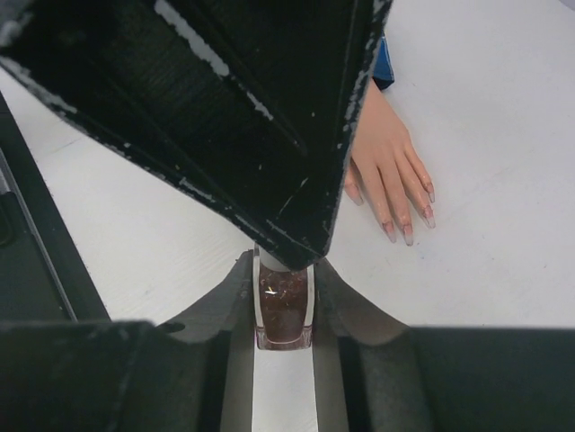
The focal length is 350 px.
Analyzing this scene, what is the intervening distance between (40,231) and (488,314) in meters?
0.49

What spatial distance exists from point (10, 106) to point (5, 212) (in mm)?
163

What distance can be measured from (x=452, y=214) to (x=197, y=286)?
11.13 inches

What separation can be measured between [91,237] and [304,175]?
0.38 metres

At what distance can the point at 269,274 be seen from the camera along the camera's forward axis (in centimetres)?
11.5

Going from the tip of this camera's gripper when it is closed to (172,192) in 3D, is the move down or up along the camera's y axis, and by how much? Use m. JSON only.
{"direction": "up", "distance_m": 0.050}

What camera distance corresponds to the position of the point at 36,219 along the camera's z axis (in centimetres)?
40.2

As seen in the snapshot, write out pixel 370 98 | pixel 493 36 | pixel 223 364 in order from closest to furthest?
pixel 223 364 → pixel 370 98 → pixel 493 36

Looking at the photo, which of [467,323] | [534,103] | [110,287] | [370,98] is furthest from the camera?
[534,103]

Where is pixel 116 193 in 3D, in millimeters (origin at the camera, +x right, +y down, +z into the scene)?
(-201, -31, 407)

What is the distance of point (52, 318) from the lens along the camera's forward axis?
0.36 m

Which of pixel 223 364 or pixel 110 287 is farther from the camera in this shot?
pixel 110 287

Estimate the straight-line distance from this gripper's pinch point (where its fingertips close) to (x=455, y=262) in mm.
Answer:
274

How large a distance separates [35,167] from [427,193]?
0.47m

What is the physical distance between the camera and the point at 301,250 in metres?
0.10

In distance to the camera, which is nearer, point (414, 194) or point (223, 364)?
point (223, 364)

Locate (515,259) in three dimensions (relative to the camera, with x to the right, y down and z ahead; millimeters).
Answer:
(233, 40, 358)

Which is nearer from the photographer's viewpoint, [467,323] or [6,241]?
[467,323]

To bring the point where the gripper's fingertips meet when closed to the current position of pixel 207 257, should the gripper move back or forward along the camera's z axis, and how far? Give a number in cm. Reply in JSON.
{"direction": "forward", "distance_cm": 22.5}

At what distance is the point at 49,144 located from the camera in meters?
0.44

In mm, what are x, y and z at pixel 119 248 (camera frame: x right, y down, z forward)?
(-186, 31, 383)

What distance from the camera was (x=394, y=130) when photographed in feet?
1.24

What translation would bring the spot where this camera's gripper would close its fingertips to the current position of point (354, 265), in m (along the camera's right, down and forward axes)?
(0.069, 0.029, 0.215)

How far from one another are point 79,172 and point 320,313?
0.43m

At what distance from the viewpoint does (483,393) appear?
0.100 feet

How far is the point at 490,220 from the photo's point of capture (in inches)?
14.72

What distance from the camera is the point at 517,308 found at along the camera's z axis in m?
0.34
